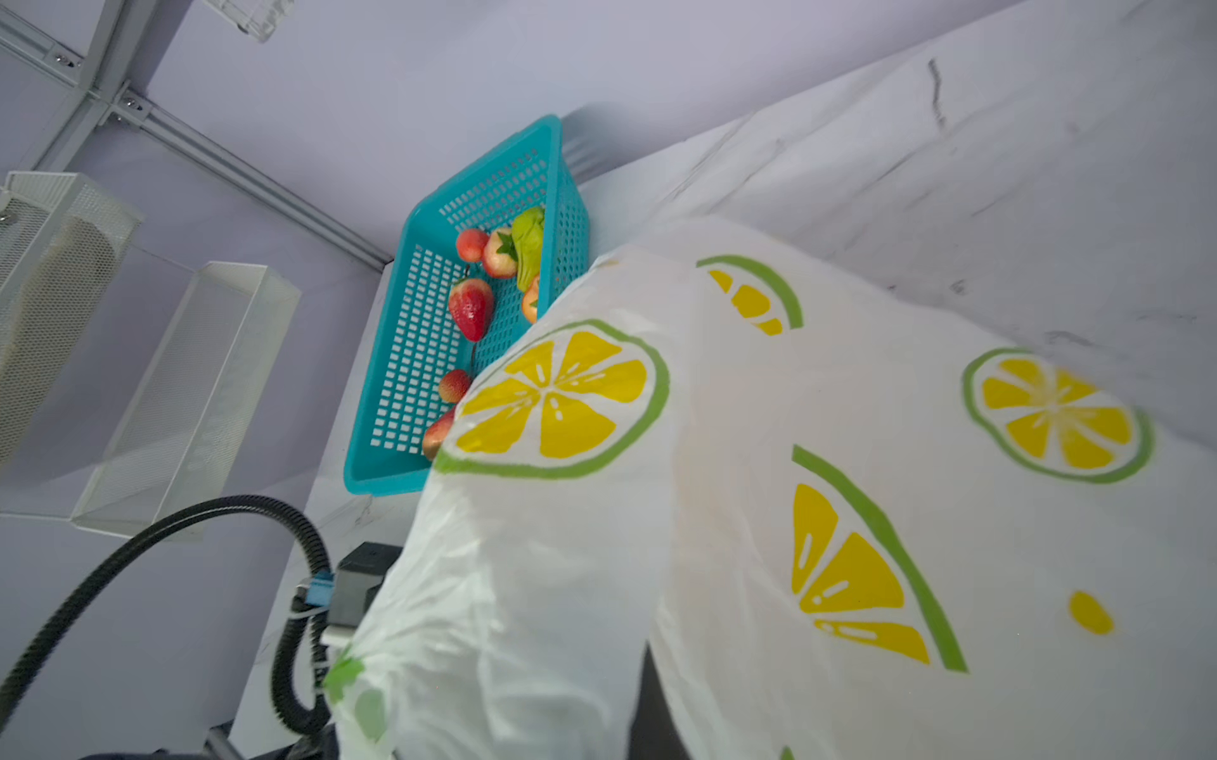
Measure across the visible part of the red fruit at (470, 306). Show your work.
Actual span ≈ 6.6 cm
Endpoints: (462, 332), (479, 279)
Apparent span = sqrt((479 - 462)^2 + (332 - 279)^2) = 56 px
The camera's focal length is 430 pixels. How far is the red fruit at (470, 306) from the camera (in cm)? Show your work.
Distance from the camera = focal length * actual span / apparent span = 430 * 6.6 / 56 = 50.7 cm
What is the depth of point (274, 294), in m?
0.570
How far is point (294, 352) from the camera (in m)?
0.712
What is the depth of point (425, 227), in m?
0.561
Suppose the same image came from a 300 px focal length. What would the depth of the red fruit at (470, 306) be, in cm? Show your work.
Distance from the camera = focal length * actual span / apparent span = 300 * 6.6 / 56 = 35.4 cm
